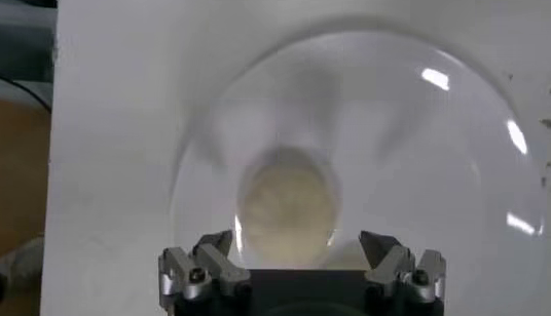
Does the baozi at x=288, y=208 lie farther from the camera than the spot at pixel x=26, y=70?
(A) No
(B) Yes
(A)
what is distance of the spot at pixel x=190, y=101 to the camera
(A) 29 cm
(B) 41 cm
(A)
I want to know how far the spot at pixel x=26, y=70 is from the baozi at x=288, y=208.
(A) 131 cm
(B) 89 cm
(B)
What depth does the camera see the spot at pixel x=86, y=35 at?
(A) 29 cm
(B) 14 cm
(A)
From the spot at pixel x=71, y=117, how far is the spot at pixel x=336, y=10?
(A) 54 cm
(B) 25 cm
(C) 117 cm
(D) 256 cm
(B)
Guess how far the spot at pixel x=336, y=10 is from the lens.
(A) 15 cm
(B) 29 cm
(B)
